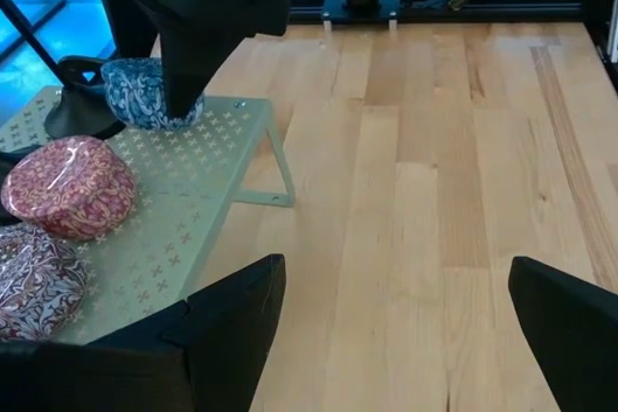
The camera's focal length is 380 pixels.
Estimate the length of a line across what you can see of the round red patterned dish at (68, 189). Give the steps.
Physical size ≈ 6.7 cm
Opposite edges: (32, 152), (109, 229)
Size in the image = √((109 − 32)² + (229 − 152)²) = 109 px
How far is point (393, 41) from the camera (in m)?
0.596
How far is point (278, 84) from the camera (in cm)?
54.8
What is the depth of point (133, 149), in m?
0.287
